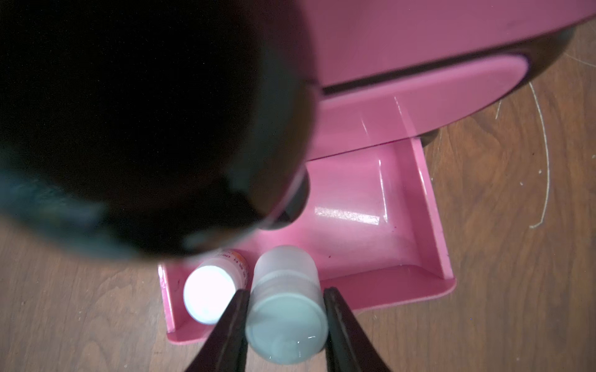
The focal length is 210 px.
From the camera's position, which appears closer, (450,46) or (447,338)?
(450,46)

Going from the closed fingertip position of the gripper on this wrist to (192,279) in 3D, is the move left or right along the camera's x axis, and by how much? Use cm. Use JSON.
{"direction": "left", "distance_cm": 5.9}

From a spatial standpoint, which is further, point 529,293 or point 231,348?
point 529,293

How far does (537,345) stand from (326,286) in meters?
0.15

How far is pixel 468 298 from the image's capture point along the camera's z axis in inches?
5.88

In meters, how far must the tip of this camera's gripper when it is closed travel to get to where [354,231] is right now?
0.08

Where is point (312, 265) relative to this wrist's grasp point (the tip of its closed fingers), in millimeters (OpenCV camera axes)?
(10, -14, 4)

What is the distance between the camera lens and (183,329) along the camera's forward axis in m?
0.13

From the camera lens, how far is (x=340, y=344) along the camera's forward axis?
0.217ft

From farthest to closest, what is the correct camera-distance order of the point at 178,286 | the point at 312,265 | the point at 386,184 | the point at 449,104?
the point at 386,184
the point at 178,286
the point at 312,265
the point at 449,104

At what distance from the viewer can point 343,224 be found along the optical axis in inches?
6.39

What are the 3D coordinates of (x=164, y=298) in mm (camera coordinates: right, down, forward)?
(-78, 66, 129)

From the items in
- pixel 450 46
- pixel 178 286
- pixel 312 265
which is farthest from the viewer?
pixel 178 286

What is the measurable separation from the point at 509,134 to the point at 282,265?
0.661 feet

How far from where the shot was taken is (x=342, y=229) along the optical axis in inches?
6.40

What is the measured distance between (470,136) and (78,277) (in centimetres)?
34.3

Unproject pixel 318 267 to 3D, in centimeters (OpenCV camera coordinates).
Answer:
(2.1, 5.9, 15.8)

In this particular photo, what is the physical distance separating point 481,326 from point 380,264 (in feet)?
0.25

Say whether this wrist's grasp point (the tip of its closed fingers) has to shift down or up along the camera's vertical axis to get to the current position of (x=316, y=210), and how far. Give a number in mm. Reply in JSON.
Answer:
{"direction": "up", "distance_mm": 31}

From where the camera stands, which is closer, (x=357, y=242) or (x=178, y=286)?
(x=178, y=286)

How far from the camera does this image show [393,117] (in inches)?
3.03

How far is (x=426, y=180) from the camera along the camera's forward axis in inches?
4.97

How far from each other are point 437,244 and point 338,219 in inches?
2.51

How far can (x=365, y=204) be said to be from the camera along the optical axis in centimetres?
16.0

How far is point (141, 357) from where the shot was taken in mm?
164

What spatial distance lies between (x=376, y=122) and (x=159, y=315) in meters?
0.20

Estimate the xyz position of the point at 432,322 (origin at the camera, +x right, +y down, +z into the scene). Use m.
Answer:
(0.101, 0.093, 0.149)
